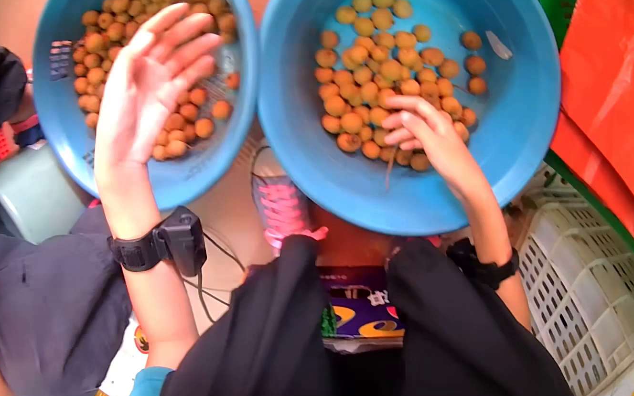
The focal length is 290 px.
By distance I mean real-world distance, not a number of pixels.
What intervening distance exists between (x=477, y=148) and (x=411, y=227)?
15.6 centimetres

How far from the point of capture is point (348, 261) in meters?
0.532

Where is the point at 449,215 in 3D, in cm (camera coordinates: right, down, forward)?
(17.3, 2.3, 35.5)

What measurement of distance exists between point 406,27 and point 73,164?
52.8 cm

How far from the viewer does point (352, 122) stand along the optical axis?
1.214 feet

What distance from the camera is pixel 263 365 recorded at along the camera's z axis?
0.507ft

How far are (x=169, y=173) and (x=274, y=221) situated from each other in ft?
0.564

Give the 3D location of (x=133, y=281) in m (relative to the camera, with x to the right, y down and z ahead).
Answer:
(-0.184, 0.087, 0.248)

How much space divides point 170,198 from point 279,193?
0.504 ft

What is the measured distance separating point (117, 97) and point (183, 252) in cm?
14.8

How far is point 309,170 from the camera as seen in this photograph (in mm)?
330

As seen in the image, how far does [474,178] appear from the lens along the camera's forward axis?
25.9 cm

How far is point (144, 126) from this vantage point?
21.1 cm

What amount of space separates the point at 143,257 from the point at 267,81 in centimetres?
20.8

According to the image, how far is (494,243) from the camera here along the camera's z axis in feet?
0.874

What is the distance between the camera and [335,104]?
1.178 ft

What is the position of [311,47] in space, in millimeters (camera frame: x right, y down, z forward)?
(-4, -188, 334)

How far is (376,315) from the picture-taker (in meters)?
0.441
